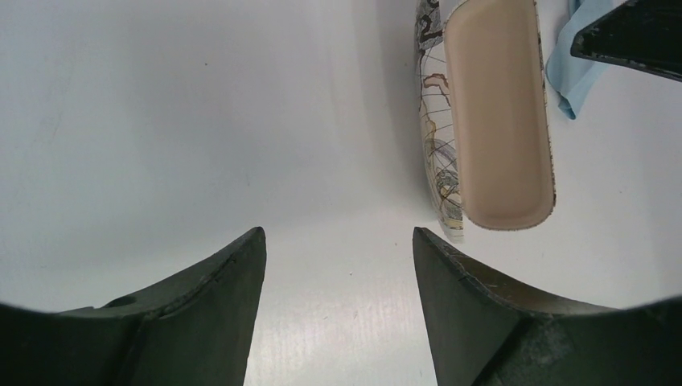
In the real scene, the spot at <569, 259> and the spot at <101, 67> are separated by 14.2 in, point to point.
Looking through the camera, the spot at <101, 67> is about 7.0 in away.
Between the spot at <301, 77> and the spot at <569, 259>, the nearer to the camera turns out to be the spot at <301, 77>.
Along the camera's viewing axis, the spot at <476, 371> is 3.1 in out.
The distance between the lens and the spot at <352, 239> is 8.9 in.
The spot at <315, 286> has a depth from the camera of 8.6 in.
